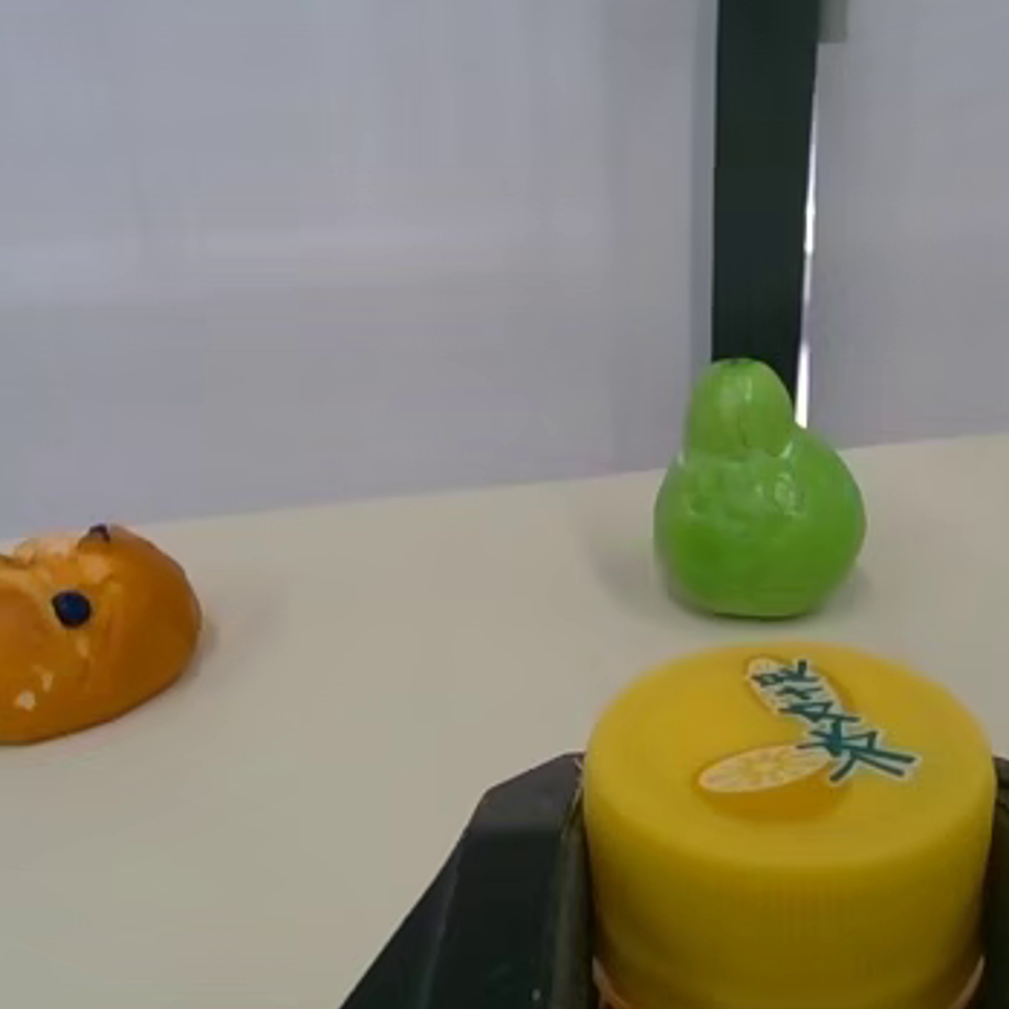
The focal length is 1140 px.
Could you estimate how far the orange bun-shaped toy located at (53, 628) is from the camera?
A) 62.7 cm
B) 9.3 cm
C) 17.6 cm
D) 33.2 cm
D
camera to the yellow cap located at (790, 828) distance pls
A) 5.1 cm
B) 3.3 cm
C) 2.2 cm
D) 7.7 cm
D
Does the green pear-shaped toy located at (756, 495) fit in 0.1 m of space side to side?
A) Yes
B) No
A
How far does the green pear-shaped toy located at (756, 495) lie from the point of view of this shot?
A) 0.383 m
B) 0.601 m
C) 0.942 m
A
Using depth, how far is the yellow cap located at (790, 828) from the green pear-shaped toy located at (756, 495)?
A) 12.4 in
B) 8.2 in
A
